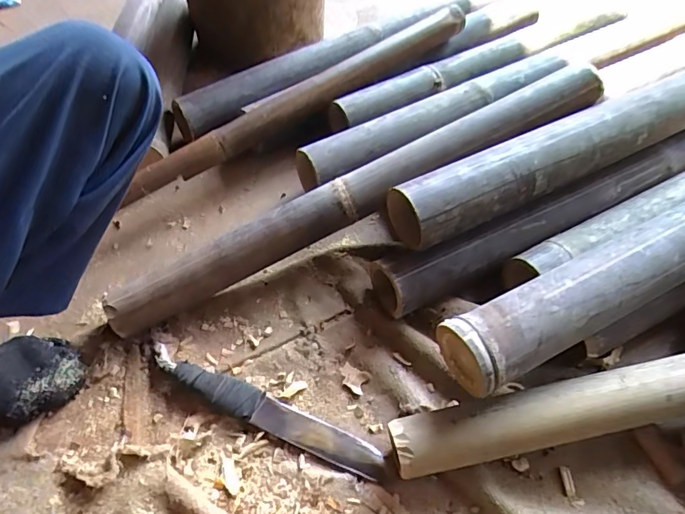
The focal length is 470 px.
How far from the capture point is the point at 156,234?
66.5cm

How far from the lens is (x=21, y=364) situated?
1.694ft

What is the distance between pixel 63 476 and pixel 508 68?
808mm

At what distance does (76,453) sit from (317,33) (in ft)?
2.60

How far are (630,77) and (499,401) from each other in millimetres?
634

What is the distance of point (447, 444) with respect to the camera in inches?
17.19

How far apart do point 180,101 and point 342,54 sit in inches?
10.70

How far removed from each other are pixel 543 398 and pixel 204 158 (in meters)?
0.51

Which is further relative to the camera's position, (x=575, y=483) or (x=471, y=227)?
(x=471, y=227)

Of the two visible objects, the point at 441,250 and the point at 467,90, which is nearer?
the point at 441,250

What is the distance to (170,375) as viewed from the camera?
529 mm

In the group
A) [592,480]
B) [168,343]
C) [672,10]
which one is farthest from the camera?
[672,10]

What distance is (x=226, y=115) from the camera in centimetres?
70.5

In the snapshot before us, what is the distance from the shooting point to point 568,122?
583 millimetres

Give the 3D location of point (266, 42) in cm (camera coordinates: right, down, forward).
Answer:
(-13.4, -37.6, 82.9)

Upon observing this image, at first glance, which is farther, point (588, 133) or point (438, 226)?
point (588, 133)

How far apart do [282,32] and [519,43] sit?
0.41m

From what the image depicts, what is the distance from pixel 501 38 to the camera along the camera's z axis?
32.81 inches

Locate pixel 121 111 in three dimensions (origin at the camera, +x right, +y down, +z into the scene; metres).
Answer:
(-0.176, -0.116, 0.371)

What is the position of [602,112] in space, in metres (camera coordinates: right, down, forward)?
(0.312, -0.174, 0.583)

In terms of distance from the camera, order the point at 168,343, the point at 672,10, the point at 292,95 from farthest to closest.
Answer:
the point at 672,10
the point at 292,95
the point at 168,343

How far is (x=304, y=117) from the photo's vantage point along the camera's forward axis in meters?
0.71

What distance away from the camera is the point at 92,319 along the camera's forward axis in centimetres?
58.3
